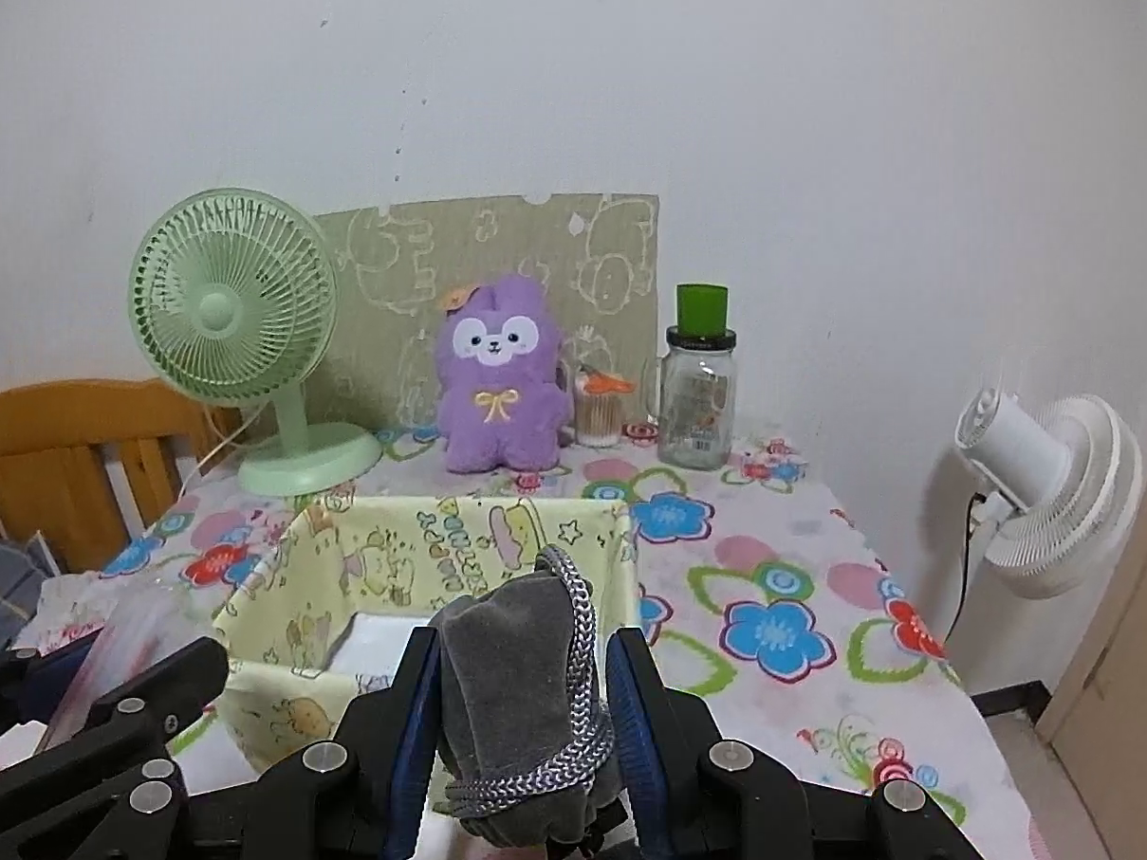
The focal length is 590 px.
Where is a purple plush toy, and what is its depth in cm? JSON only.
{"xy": [506, 411], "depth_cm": 57.7}
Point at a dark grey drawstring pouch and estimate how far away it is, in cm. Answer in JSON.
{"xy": [527, 736], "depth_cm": 9.9}
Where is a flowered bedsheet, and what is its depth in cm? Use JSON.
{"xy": [768, 608], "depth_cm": 38.3}
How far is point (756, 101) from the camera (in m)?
0.52
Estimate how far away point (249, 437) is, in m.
0.73
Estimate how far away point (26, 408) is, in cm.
70.2
